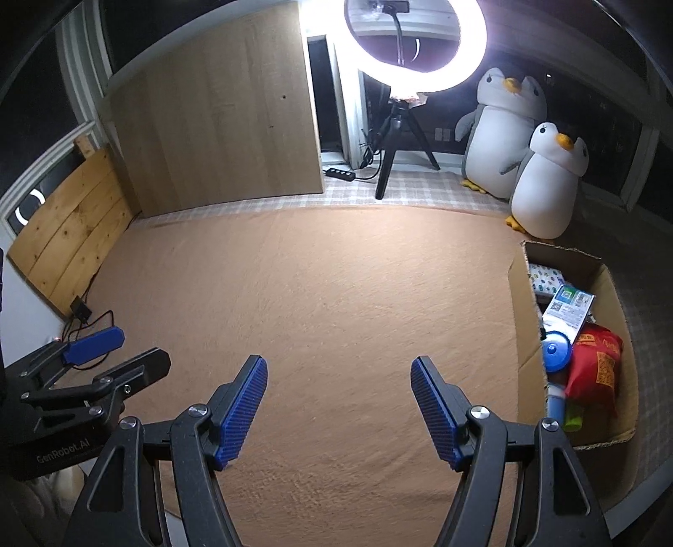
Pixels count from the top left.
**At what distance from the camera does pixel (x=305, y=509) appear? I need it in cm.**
17.9 cm

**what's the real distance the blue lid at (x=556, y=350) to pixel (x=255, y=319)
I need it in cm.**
35.6 cm

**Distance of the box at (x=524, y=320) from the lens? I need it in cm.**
23.7 cm

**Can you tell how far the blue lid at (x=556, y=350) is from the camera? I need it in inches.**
7.4 in

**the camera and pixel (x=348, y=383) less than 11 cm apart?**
no

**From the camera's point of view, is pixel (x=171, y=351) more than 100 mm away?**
yes

